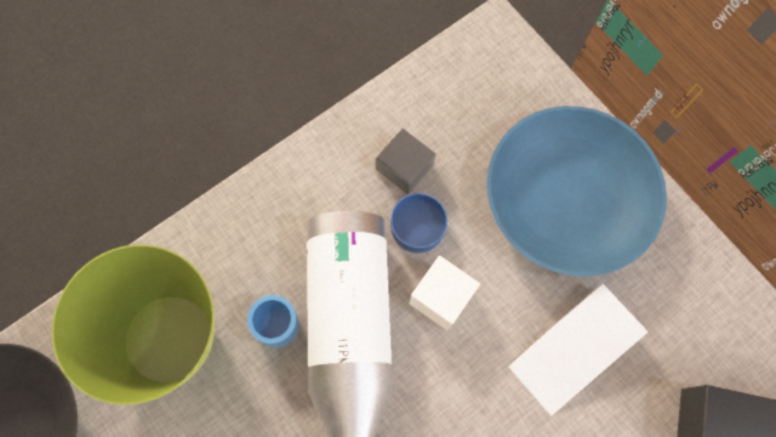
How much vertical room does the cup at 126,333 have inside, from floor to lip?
0.077 m
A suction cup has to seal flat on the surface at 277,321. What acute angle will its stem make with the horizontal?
90°
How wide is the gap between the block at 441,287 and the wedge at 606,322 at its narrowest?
0.050 m
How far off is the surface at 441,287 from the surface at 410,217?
0.069 m
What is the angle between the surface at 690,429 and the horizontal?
90°
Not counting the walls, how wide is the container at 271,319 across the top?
0.026 m
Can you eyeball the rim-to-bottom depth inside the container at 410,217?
0.014 m
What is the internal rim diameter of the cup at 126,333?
0.095 m
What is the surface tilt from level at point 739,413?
0°
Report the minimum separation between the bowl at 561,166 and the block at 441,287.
0.038 m
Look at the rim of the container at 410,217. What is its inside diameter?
0.040 m
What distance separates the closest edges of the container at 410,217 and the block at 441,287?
0.012 m
